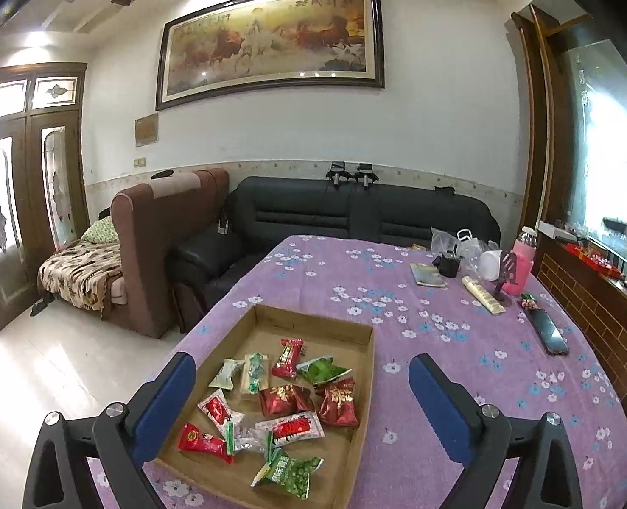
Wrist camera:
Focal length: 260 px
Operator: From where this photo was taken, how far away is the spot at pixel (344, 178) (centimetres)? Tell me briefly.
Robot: The spot at pixel (344, 178) has a depth from the camera of 170.0cm.
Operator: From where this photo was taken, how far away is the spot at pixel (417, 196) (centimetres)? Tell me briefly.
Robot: The spot at pixel (417, 196) has a depth from the camera of 156.5cm.
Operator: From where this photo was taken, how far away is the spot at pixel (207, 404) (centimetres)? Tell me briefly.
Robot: The spot at pixel (207, 404) has a depth from the camera of 25.2cm.
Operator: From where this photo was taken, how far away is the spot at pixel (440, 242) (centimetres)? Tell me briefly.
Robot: The spot at pixel (440, 242) has a depth from the camera of 128.0cm.
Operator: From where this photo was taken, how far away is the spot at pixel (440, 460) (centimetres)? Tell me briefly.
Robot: The spot at pixel (440, 460) has a depth from the camera of 20.1cm.
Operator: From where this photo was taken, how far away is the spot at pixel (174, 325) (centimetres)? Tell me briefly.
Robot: The spot at pixel (174, 325) has a depth from the camera of 147.3cm.
